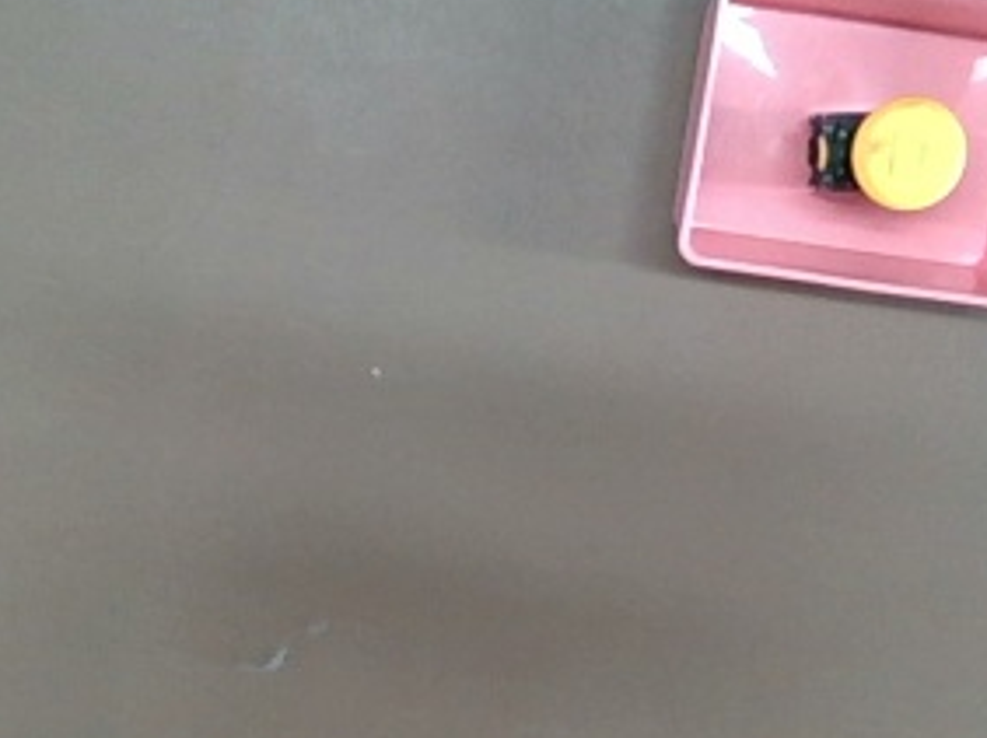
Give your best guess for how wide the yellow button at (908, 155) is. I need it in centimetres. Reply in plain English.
Side to side, the width of the yellow button at (908, 155) is about 4.0 centimetres.

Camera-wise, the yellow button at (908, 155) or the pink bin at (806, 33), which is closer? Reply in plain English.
Of the yellow button at (908, 155) and the pink bin at (806, 33), the one in front from the camera's view is the yellow button.

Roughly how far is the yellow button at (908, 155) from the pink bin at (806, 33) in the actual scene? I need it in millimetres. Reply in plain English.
Measured in 3D, the distance from the yellow button at (908, 155) to the pink bin at (806, 33) is 96 millimetres.

